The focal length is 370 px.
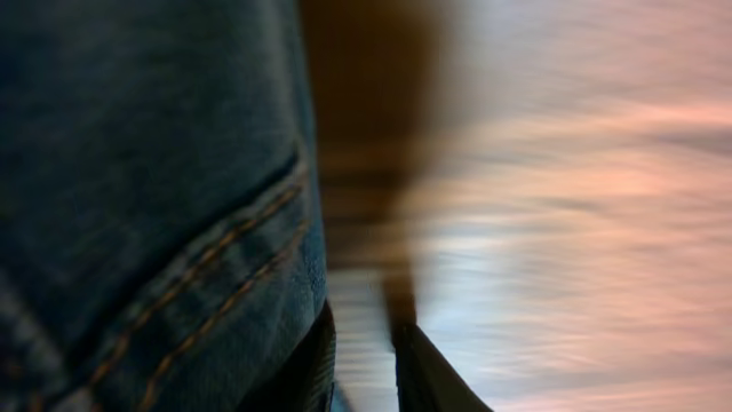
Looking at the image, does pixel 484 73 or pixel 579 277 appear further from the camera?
pixel 579 277

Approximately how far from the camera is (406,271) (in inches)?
3.43

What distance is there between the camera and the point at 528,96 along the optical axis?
0.227 feet

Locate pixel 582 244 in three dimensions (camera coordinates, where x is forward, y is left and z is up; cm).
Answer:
(8.4, -4.9, -0.8)

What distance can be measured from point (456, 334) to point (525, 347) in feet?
0.06

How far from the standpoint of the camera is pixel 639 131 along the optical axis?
72 mm

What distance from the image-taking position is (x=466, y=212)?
0.08 m

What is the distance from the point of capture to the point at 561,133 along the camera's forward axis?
0.07 metres

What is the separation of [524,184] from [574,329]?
0.150 feet

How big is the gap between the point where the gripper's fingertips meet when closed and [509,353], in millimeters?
40

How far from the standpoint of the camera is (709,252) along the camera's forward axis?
0.279 feet

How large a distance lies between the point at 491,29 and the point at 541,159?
0.090 ft

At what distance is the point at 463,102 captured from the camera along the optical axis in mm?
70

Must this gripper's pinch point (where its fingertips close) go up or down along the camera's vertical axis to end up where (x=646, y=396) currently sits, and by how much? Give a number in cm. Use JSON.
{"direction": "down", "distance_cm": 2.2}

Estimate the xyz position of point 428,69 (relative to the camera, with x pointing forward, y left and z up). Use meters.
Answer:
(0.067, -0.011, 0.025)

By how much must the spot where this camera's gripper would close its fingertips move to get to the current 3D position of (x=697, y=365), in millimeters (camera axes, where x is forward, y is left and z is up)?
(7, -92, -10)

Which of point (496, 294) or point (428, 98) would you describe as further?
point (496, 294)

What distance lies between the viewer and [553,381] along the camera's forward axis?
0.10m

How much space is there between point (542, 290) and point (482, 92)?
5.1cm

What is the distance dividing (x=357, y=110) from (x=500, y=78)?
27 mm

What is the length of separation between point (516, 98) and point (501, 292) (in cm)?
4.6

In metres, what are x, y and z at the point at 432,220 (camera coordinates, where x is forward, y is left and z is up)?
(0.081, -0.014, -0.003)

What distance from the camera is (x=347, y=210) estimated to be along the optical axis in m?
0.08
